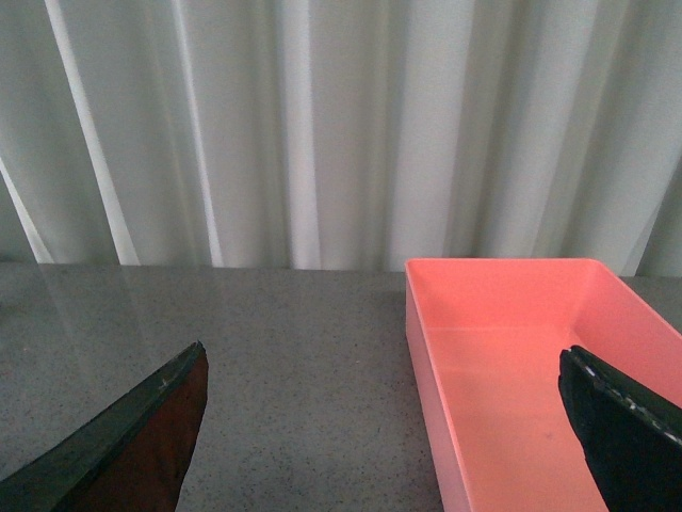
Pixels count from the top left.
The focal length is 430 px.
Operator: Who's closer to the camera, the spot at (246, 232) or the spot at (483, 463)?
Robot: spot at (483, 463)
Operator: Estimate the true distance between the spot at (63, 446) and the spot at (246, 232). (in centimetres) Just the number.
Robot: 64
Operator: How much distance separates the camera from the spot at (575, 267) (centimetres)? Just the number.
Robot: 53
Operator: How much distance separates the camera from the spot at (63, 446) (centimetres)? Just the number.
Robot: 7
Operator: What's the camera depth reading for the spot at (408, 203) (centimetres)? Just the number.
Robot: 64
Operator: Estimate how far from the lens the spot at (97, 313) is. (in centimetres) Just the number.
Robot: 60
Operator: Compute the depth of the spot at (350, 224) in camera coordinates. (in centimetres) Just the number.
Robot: 67
